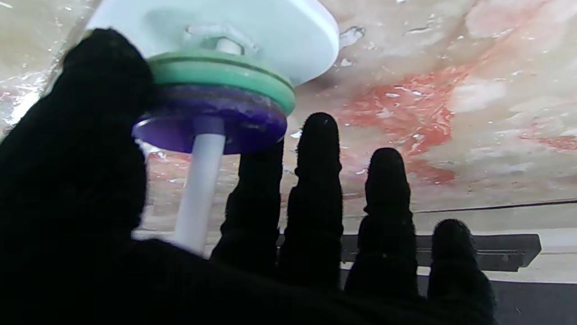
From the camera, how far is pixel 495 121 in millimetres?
207

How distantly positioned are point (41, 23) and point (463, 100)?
0.23 meters

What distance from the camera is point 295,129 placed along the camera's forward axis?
0.760 feet

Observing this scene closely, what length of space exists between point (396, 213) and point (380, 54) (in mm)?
76

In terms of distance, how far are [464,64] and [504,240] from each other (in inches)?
15.27

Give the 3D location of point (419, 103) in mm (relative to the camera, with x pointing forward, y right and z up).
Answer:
(188, 82, 37)

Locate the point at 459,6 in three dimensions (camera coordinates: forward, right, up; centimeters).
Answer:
(11.8, 6.9, 6.3)

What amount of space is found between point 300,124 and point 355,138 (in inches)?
1.89

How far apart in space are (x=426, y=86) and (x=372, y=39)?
0.05 meters

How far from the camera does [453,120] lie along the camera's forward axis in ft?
0.68

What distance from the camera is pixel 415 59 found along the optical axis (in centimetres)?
14.9

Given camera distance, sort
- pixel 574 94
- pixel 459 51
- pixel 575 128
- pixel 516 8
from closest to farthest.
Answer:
pixel 516 8 < pixel 459 51 < pixel 574 94 < pixel 575 128

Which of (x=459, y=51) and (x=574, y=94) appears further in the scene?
(x=574, y=94)

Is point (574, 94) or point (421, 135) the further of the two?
point (421, 135)

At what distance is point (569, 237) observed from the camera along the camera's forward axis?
0.39 metres

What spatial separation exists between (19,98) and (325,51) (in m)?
0.21

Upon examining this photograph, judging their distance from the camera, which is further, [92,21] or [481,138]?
[481,138]

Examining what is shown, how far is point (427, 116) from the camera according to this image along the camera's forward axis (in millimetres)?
203

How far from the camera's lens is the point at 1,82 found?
0.19 metres

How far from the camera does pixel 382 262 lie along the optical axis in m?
0.12

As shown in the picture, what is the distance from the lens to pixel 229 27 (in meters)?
0.12

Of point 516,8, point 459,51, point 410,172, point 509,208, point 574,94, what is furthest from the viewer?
point 509,208

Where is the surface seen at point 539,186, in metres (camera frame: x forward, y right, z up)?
(0.349, 0.291, -0.028)
